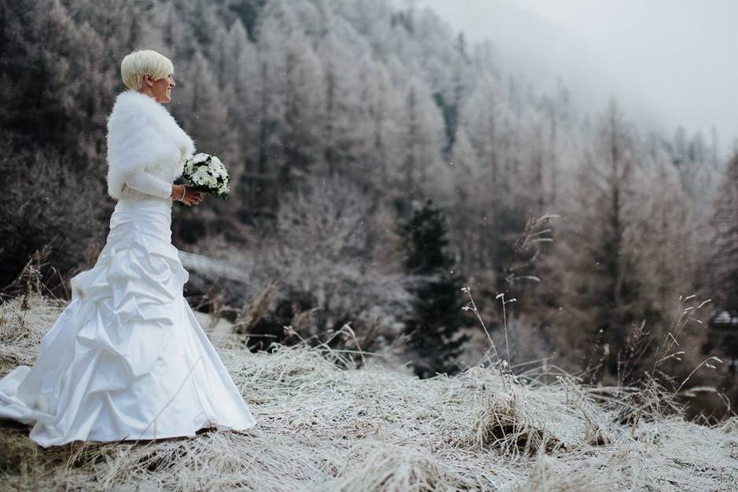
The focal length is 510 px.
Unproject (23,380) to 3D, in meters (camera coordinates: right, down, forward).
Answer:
(-1.33, 0.52, 1.94)

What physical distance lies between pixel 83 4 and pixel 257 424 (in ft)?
27.7

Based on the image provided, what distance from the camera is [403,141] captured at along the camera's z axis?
2492cm

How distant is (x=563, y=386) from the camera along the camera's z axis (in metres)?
2.65

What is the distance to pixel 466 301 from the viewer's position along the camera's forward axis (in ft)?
51.9

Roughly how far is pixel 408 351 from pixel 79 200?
866 centimetres

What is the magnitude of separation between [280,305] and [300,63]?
15767 mm

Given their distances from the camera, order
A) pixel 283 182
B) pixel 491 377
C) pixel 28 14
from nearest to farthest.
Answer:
pixel 491 377, pixel 28 14, pixel 283 182

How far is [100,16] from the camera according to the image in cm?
829

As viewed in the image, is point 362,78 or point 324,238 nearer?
point 324,238

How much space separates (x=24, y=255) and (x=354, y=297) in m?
8.89

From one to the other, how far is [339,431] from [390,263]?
14.9 meters

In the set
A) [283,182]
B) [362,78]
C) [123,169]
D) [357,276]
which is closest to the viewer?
[123,169]

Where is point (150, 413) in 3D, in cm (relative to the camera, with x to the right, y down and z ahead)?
(-80, 61, 184)

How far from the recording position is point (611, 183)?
16578mm

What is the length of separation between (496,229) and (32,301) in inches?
879

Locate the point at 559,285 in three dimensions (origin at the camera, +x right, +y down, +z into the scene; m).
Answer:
(6.53, 1.36, 17.38)

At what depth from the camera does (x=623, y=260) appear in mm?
15453

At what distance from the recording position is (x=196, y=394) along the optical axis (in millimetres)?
1982

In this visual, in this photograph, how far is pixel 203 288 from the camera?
10.5 metres

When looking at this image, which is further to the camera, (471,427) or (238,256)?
(238,256)

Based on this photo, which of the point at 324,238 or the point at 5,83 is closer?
the point at 5,83

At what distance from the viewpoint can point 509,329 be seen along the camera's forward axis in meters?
14.6
